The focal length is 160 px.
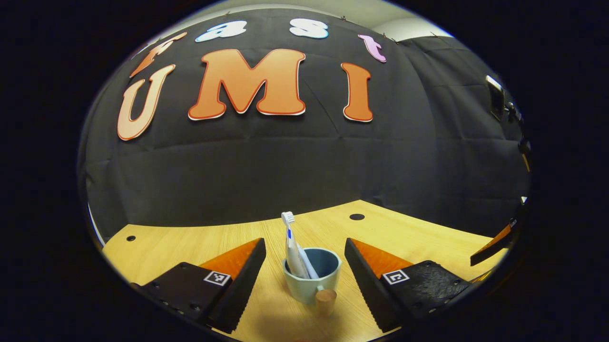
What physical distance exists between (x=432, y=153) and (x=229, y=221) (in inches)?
38.82

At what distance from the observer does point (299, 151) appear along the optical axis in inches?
20.02

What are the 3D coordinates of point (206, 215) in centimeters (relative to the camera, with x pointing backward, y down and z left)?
(-42.8, 16.5, 33.8)

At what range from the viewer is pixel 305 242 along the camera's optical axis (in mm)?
392

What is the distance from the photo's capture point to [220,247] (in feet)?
1.116

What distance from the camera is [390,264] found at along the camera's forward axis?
0.077 meters

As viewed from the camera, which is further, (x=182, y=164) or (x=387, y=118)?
(x=387, y=118)

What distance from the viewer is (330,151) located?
21.72 inches

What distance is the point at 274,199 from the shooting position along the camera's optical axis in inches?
20.36

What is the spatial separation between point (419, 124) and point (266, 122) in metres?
0.733

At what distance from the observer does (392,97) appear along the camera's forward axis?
613 mm

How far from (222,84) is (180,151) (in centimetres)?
27.6

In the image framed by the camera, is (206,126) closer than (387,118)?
Yes

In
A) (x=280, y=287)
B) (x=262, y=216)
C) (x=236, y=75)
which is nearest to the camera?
(x=280, y=287)

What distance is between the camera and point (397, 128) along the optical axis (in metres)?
0.639

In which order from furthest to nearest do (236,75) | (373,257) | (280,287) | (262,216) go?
(262,216) > (236,75) > (280,287) > (373,257)

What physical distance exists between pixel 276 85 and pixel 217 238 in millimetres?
594

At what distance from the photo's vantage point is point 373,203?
0.710m

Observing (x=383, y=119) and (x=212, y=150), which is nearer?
(x=212, y=150)

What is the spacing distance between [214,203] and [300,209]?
1.038ft

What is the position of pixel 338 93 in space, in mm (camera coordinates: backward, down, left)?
(-508, -352, -131)

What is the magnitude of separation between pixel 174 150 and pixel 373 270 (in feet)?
1.807

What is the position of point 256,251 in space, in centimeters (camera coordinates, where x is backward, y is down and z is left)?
(-11.1, 7.7, 4.2)
